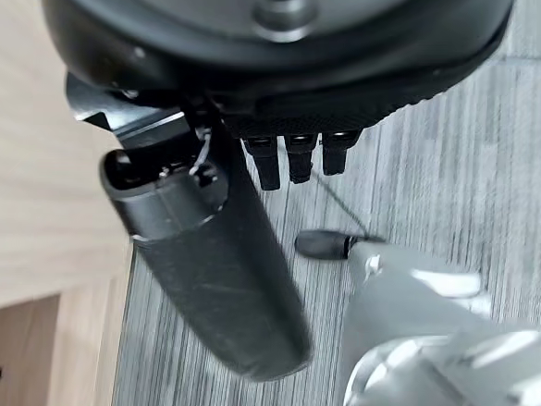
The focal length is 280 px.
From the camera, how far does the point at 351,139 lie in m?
0.104

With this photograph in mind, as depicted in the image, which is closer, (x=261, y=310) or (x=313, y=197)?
(x=261, y=310)

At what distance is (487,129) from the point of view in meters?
0.569

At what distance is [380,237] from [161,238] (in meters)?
0.581

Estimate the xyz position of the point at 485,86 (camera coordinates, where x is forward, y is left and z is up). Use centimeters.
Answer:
(57.5, -44.1, 23.9)

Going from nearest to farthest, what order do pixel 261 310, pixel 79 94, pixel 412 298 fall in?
pixel 79 94, pixel 261 310, pixel 412 298

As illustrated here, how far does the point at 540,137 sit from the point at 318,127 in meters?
0.721

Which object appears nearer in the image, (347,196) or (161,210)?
(161,210)

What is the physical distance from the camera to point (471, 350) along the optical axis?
0.562 ft

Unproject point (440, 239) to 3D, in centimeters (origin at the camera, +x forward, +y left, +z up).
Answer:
(56.6, -34.5, -7.3)

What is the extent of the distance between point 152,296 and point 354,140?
0.660 m

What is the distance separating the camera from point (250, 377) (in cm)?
9.5

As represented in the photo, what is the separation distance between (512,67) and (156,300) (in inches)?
35.81

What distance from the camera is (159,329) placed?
2.074 ft

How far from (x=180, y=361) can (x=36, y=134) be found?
20.75 inches

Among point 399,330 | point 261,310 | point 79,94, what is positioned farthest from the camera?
point 399,330

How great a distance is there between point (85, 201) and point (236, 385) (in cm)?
49.1

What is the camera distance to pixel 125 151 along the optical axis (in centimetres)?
6.1

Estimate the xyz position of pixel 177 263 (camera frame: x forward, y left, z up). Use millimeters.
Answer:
(68, 23, -15)

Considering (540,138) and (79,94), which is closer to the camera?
(79,94)

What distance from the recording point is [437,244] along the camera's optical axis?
566 mm

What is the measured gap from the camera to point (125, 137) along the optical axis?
59 mm

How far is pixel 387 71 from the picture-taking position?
0.050 m
